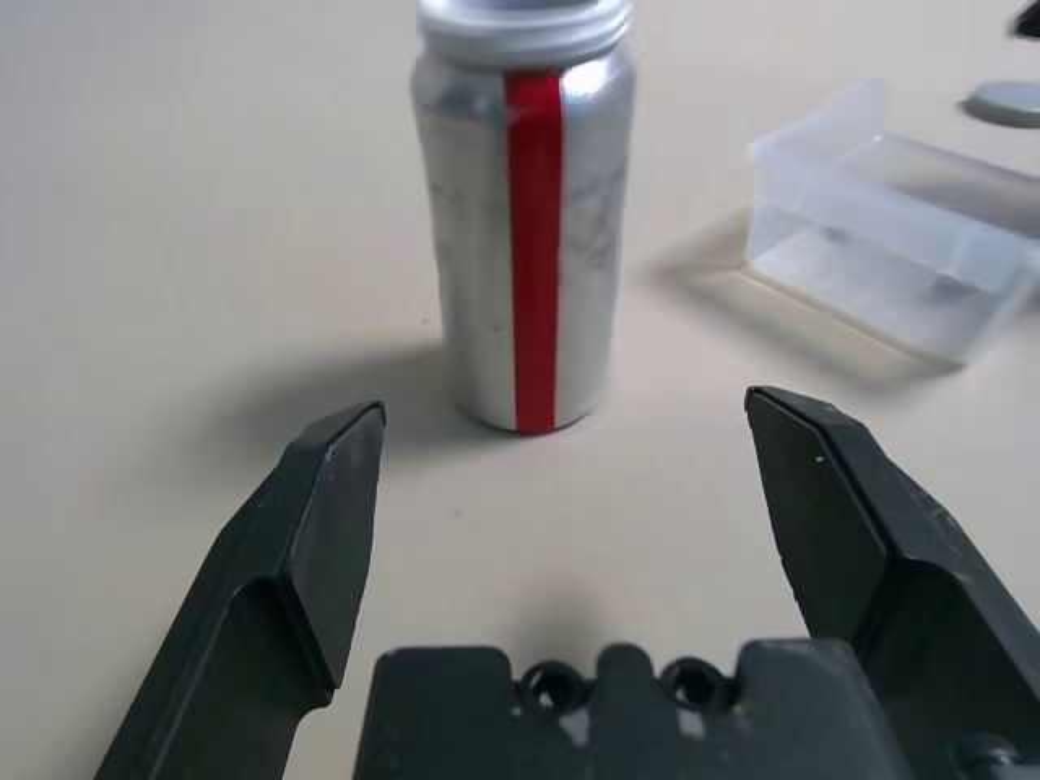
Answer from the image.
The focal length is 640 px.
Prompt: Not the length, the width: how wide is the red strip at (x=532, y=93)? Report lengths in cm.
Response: ~1.1cm

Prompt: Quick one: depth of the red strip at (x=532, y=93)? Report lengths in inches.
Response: ~5.1in

